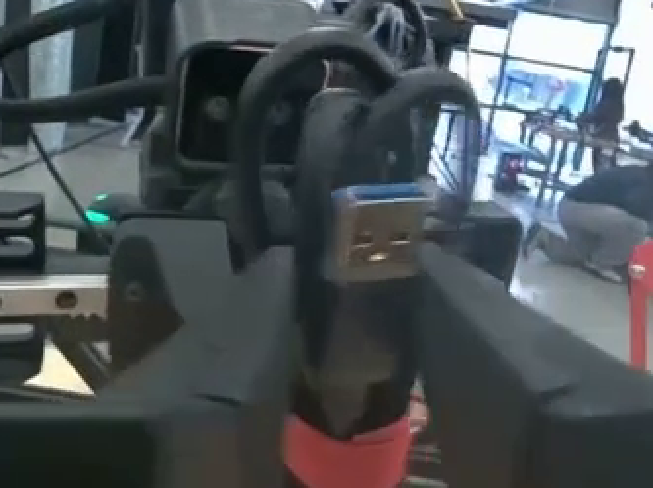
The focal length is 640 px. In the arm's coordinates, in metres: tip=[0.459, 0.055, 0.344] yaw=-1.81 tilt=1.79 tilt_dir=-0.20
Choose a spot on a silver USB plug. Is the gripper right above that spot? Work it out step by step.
Silver USB plug: pixel (381, 242)
Spot straight below the gripper: (341, 343)
Offset right in the picture ≈ 0.003 m
Offset up in the picture ≈ -0.007 m (measured parallel to the ground, though from here the point appears above the landing spot)
Picture right, in the arm's axes = (cos(yaw), sin(yaw)) = (cos(-1.81), sin(-1.81)) = (-0.237, -0.972)
Picture up, in the arm's axes = (-sin(yaw), cos(yaw)) = (0.972, -0.237)
Move = offset right · picture right + offset up · picture up = 0.003 · (-0.237, -0.972) + (-0.007) · (0.972, -0.237) = (-0.008, -0.001) m
Target = tip + move = (0.459, 0.055) + (-0.008, -0.001) = (0.451, 0.054) m
Length of the move = √((-0.008)² + (-0.001)²) = 0.008 m
Lined up (within 0.02 m)? 0.008 < 0.02, so yes
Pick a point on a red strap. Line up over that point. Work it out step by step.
Red strap: pixel (348, 453)
Spot straight below the gripper: (341, 343)
Offset right in the picture ≈ 0.007 m
Offset up in the picture ≈ 0.006 m (measured parallel to the ground, though from here the point appears below the landing spot)
Picture right, in the arm's axes = (cos(yaw), sin(yaw)) = (cos(-1.81), sin(-1.81)) = (-0.237, -0.972)
Picture up, in the arm's axes = (-sin(yaw), cos(yaw)) = (0.972, -0.237)
Move = offset right · picture right + offset up · picture up = 0.007 · (-0.237, -0.972) + 0.006 · (0.972, -0.237) = (0.004, -0.008) m
Target = tip + move = (0.459, 0.055) + (0.004, -0.008) = (0.463, 0.047) m
Length of the move = √(0.004² + (-0.008)²) = 0.009 m
Lined up to begin with (within 0.02 m)? 0.009 < 0.02, so yes
